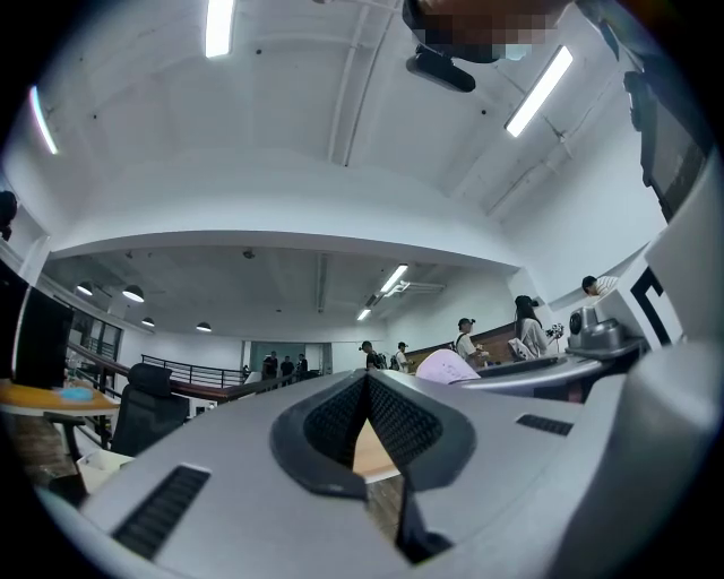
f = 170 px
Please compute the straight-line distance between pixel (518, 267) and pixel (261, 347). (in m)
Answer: 7.97
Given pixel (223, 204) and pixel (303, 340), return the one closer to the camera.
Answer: pixel (223, 204)
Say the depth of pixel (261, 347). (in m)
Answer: 5.99
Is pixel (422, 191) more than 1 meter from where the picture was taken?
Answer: Yes
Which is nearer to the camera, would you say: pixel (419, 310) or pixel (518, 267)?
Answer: pixel (518, 267)
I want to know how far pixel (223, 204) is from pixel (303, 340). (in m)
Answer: 5.62
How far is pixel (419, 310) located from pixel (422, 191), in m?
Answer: 3.91
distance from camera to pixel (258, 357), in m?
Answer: 5.82
